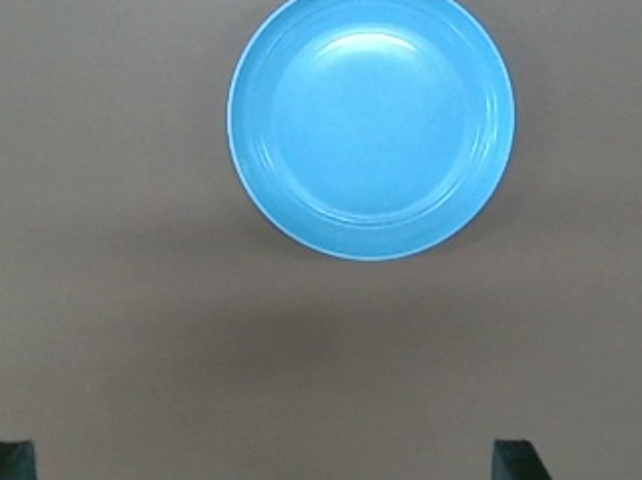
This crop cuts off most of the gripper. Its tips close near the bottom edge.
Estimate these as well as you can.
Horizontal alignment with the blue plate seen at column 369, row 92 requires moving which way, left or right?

Right.

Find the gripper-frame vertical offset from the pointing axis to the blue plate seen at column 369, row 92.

Up by 80mm.

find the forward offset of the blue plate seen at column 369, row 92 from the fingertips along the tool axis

Around 394mm.

